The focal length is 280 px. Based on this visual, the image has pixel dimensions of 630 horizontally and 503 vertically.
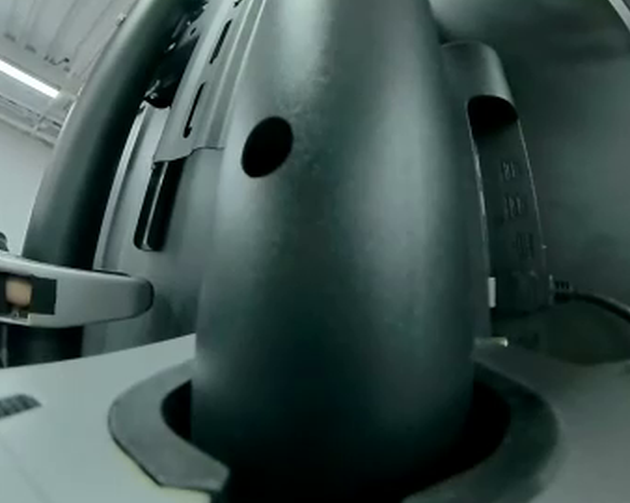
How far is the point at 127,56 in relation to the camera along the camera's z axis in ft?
0.527

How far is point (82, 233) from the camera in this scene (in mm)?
154

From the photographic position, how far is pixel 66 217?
14.6 cm

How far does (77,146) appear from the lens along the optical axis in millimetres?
148

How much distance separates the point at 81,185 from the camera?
150mm

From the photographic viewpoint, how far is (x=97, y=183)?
0.160m

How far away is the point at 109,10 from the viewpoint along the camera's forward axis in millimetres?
1298

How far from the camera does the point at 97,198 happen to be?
6.36 inches

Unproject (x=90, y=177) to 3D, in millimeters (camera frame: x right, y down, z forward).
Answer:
(-149, -42, 154)

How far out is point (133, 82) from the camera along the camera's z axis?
168 millimetres
